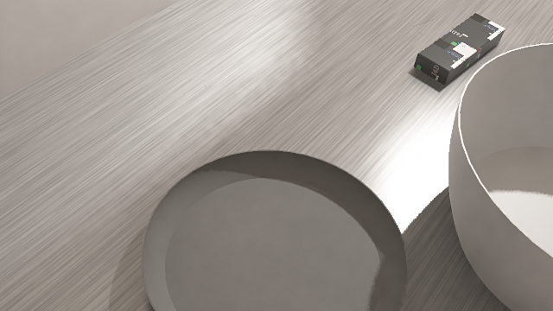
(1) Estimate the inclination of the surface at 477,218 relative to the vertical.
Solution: 10 deg.
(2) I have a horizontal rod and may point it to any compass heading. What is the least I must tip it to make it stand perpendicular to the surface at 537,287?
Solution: 12 deg.
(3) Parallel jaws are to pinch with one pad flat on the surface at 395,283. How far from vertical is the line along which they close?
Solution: 46 deg.
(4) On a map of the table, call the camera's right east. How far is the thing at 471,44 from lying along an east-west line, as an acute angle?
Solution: 46 deg.
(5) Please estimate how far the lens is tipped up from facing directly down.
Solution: 42 deg.
